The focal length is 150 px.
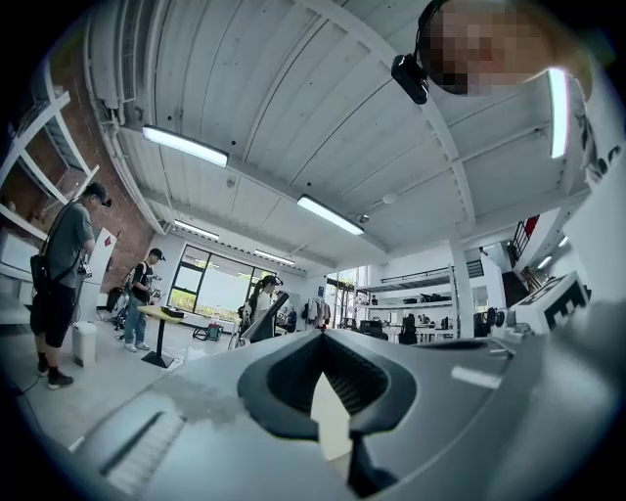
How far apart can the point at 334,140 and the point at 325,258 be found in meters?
3.181

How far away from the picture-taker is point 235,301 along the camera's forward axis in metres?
4.207

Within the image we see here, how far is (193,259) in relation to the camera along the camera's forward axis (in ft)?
12.393

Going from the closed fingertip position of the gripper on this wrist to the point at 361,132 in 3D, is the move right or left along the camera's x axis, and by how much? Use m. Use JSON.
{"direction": "right", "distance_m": 0.423}

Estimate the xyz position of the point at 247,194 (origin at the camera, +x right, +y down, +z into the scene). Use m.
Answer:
(-1.084, -0.956, 2.126)

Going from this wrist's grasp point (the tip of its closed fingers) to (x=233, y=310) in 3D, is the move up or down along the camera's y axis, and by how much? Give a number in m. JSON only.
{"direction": "down", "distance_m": 1.710}

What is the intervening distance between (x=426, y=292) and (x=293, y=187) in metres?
5.338

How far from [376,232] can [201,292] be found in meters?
4.905

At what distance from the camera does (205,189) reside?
2036mm

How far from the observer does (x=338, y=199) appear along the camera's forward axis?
79.86 inches

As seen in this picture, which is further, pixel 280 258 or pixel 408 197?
pixel 280 258

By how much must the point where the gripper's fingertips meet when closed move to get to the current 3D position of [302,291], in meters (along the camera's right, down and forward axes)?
(-0.499, 1.283, 5.129)

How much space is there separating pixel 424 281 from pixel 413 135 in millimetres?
1973

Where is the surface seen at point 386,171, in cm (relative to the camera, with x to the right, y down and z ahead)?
(82.0, -96.3, 149.3)

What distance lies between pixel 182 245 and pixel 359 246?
16.699 feet

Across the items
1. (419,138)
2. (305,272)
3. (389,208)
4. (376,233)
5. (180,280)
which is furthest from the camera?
(305,272)

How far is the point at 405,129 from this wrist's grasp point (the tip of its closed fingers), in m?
1.738

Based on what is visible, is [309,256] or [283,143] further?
[309,256]

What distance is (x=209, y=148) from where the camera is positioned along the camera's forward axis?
41.48 inches

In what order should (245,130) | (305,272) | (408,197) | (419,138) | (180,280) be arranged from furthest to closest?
(305,272)
(180,280)
(408,197)
(245,130)
(419,138)

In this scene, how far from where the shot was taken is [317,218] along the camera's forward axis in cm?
255.2

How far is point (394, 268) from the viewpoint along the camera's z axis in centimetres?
635.1

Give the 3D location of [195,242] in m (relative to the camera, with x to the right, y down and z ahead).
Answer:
(-3.716, -0.374, 3.782)

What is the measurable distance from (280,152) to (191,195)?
6.732ft

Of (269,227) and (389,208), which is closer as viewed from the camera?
(389,208)

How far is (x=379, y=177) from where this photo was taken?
1588 mm

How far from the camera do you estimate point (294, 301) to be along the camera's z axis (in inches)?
193.01
